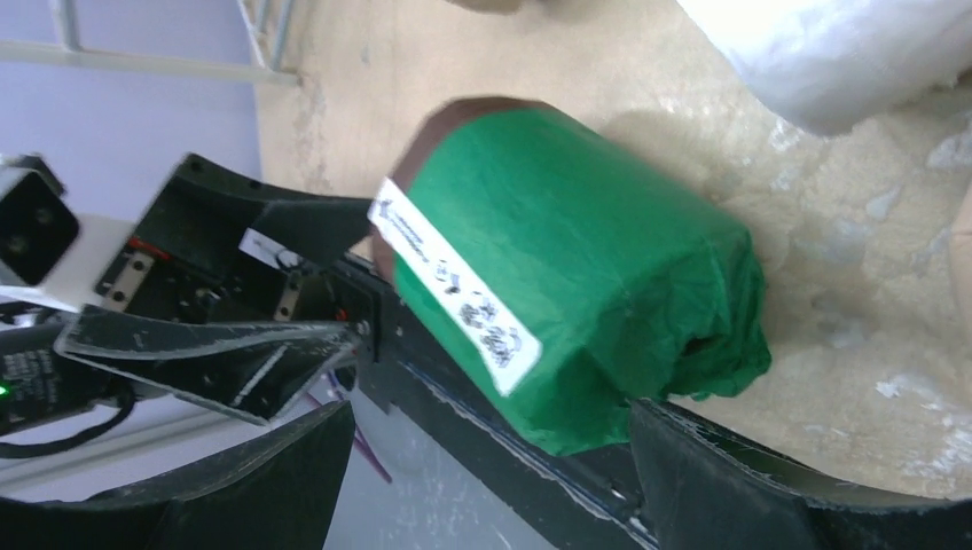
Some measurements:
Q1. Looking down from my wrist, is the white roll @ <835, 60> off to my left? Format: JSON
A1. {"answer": false}

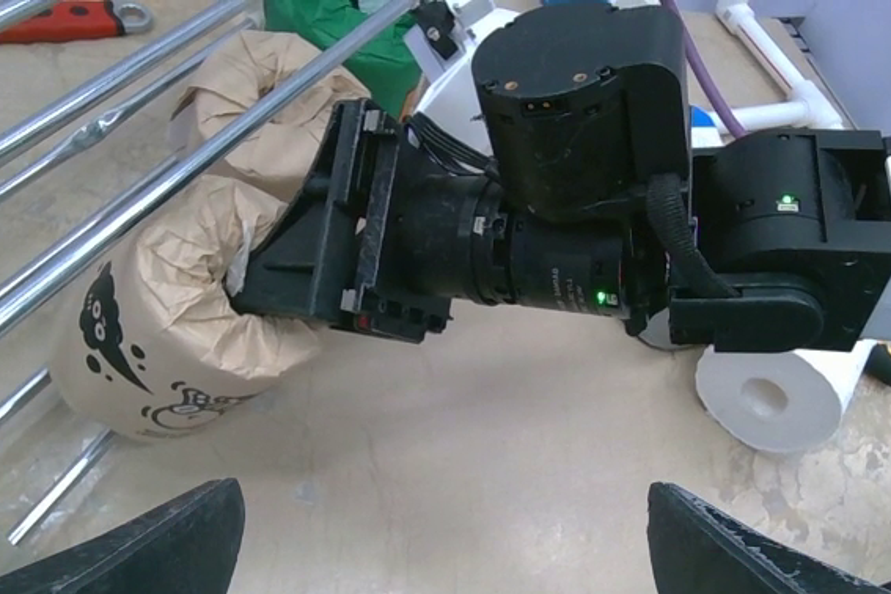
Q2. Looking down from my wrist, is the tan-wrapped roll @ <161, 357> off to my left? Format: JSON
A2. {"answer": true}

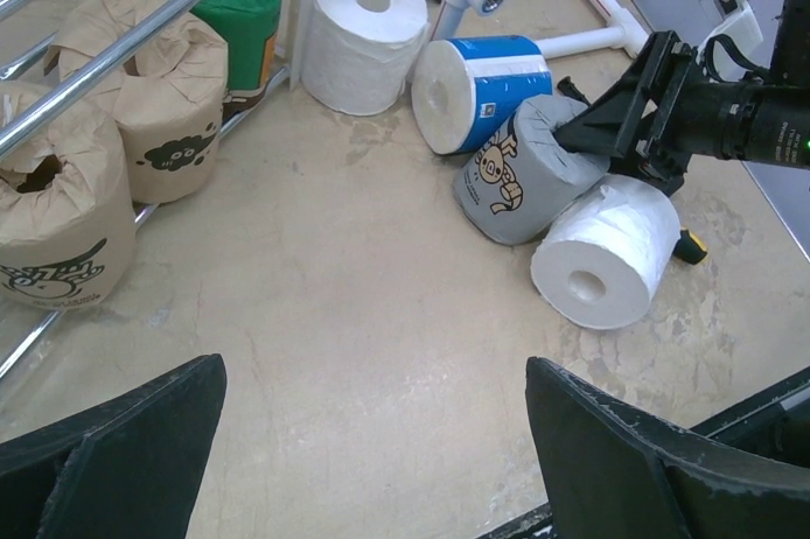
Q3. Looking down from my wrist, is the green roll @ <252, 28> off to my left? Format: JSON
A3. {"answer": true}

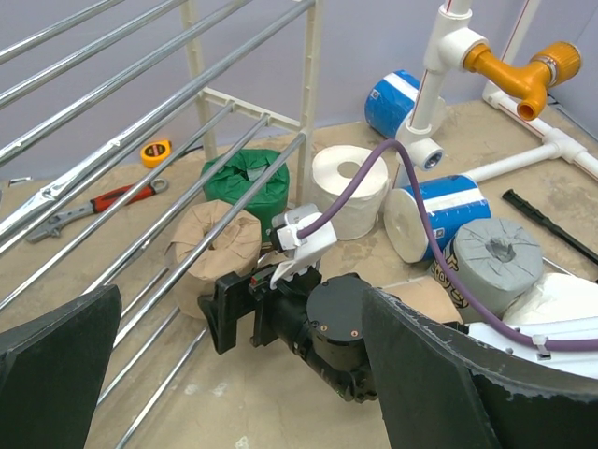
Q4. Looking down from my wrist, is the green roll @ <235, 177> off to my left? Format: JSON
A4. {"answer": true}

